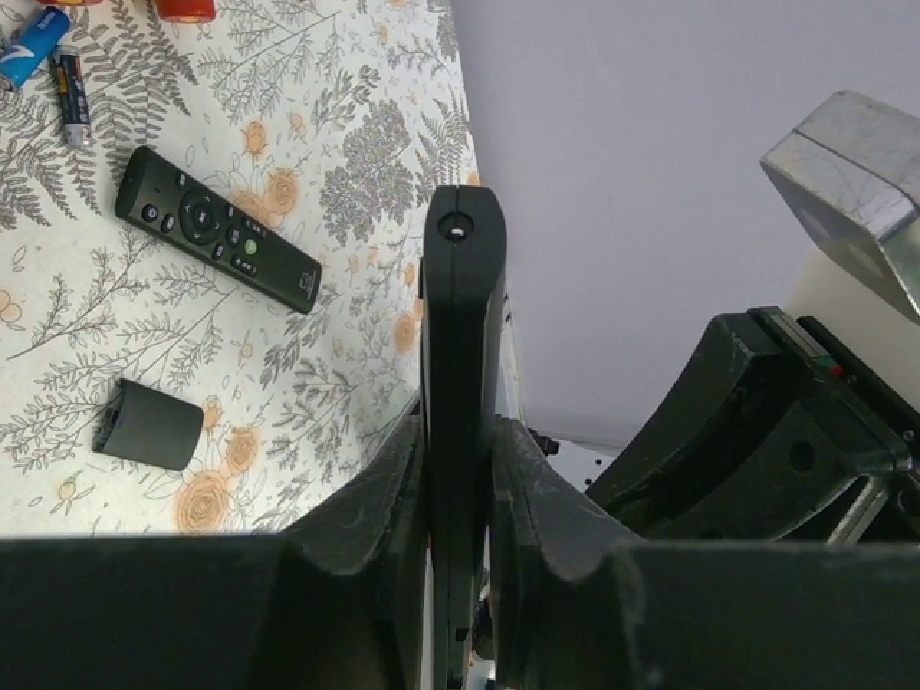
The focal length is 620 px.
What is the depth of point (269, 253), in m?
0.387
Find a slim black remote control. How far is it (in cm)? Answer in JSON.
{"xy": [170, 207], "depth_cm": 31.6}
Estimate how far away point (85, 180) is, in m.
0.287
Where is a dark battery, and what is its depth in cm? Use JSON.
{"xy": [68, 68], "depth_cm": 26.8}
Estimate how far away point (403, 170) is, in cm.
56.1
